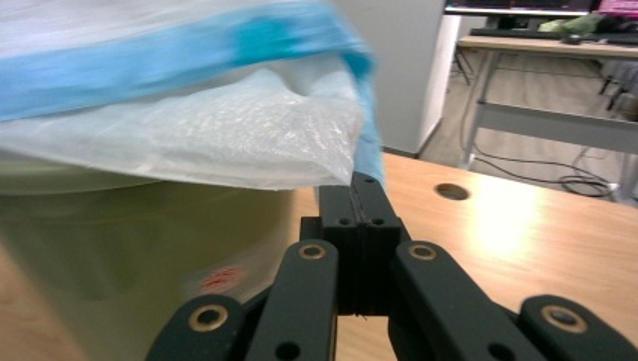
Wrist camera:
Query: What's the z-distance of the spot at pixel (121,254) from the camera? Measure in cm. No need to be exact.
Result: 15 centimeters.
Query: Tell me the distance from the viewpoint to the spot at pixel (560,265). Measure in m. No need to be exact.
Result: 0.36 meters.
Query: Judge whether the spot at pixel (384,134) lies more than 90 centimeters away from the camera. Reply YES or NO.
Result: YES.
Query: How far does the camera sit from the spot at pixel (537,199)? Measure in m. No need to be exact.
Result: 0.48 meters.
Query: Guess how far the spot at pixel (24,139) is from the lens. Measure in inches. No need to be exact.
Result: 4 inches.
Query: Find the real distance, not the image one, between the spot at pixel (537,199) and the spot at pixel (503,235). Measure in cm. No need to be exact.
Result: 13 centimeters.
